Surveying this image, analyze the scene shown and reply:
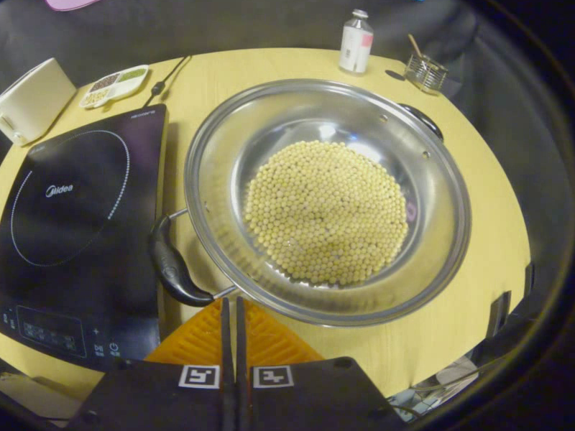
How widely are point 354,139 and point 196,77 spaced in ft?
1.111

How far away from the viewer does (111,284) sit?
138mm

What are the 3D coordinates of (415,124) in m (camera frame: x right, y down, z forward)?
(0.165, -0.119, 0.231)

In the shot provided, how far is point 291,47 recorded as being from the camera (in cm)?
45.3

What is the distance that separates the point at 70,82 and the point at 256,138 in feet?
1.809

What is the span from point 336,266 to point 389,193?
4.72 inches

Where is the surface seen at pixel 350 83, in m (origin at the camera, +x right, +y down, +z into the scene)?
(0.146, -0.294, 0.387)

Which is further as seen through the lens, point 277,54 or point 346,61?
point 277,54

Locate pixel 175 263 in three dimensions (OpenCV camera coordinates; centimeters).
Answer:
(-8.0, 4.1, 15.1)

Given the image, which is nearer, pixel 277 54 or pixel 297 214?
pixel 297 214

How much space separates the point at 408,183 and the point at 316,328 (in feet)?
0.689

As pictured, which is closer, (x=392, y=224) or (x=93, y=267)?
(x=93, y=267)

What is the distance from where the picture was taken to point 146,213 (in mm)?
171

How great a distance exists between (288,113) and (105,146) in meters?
0.224

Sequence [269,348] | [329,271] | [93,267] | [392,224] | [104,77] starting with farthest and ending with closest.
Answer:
[104,77]
[392,224]
[329,271]
[93,267]
[269,348]

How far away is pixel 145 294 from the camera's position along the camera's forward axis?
0.142 m

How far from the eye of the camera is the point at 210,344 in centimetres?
8.9

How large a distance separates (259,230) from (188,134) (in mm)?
192

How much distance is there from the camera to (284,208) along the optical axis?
9.51 inches

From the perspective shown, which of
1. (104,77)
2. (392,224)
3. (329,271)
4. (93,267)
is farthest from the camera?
(104,77)

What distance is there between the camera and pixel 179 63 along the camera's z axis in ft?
1.194

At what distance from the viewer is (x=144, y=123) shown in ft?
0.707

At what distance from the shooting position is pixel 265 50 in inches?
17.13
